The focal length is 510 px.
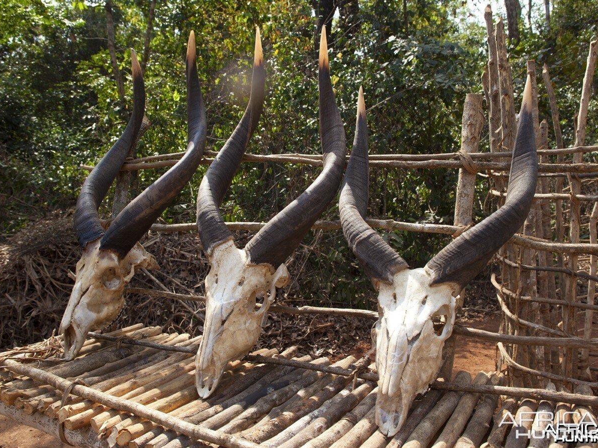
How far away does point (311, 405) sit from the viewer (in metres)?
2.82

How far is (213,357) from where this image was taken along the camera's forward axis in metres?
2.94

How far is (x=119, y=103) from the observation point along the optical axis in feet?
27.1

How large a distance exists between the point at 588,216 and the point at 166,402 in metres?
6.39

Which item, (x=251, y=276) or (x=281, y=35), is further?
(x=281, y=35)

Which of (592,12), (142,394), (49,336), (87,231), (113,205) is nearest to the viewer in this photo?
(142,394)

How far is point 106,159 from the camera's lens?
4.20 metres

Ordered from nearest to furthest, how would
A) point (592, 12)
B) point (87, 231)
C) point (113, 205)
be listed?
point (87, 231)
point (113, 205)
point (592, 12)

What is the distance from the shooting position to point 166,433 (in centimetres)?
262

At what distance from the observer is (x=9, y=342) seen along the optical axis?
603 cm

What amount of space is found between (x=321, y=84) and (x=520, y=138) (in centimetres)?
136

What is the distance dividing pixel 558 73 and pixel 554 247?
246 inches

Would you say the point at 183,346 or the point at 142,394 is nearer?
the point at 142,394

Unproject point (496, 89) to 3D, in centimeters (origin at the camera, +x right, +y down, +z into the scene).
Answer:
(149, -101, 389)

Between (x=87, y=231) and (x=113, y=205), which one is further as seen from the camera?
(x=113, y=205)

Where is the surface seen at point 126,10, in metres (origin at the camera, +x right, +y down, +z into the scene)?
(-3.97, -4.92, 11.83)

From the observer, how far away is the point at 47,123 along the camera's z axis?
32.3 ft

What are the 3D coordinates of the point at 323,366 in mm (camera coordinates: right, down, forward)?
(150, 877, 3164)

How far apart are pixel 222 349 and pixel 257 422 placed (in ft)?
1.49

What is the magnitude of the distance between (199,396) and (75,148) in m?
7.52

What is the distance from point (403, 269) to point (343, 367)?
41.5 inches

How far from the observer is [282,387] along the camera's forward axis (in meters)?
3.08

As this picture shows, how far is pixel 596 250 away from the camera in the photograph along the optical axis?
2577mm
